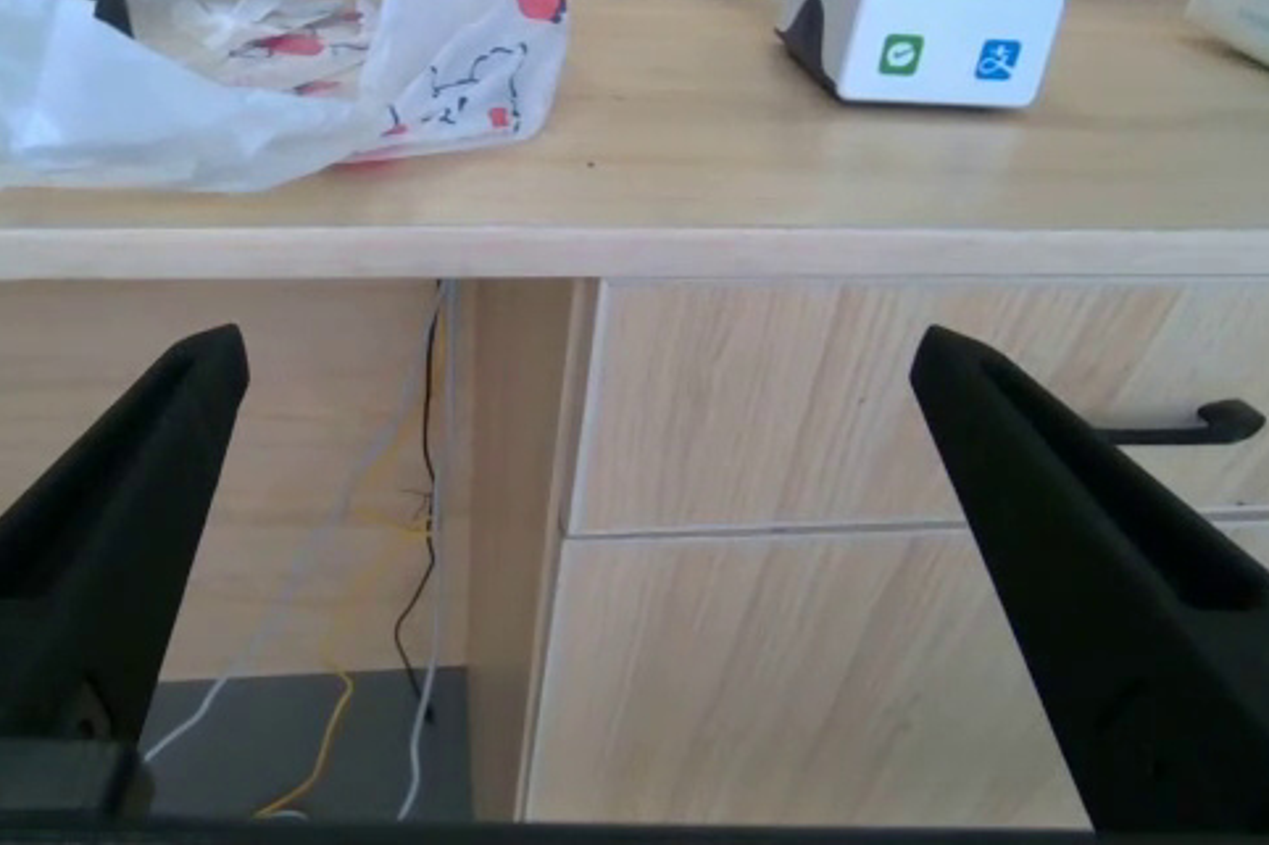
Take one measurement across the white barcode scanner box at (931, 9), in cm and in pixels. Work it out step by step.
True size ≈ 12.5 cm
Opposite edges: (784, 2), (1060, 16)
Apparent size = sqrt((1060 - 784)^2 + (16 - 2)^2) = 276 px
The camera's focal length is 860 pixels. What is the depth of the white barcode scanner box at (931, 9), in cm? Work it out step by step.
Distance = focal length * true size / apparent size = 860 * 12.5 / 276 = 38.9 cm
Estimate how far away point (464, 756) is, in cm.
109.0
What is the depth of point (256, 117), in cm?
23.5
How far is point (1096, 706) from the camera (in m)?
0.088
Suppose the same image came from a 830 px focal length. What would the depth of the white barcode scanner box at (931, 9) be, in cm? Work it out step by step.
Distance = focal length * true size / apparent size = 830 * 12.5 / 276 = 37.6 cm
